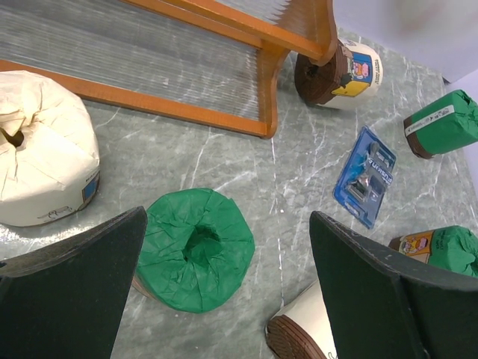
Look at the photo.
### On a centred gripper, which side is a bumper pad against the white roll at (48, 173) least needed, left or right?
Right.

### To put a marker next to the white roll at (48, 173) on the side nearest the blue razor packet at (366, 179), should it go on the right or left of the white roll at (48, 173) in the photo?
Right.

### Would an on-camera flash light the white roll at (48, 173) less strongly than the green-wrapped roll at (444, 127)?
No.

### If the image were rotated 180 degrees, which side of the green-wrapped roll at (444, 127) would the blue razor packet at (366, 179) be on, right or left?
Right.

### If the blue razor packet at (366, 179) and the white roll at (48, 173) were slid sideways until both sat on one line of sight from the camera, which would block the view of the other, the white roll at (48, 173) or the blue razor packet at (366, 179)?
The white roll.

